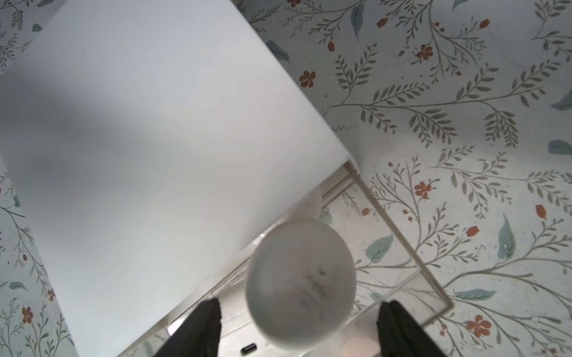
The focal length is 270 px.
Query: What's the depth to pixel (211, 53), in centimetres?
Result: 12.4 cm, roughly.
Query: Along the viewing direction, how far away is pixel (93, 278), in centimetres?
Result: The depth is 13.7 cm.
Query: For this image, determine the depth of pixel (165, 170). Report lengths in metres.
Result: Estimated at 0.129 m.
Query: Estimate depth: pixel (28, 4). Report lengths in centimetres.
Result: I'd say 38.4 cm.
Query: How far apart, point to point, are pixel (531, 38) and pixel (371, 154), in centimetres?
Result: Just about 15.7 cm.
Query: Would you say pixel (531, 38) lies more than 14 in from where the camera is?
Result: No
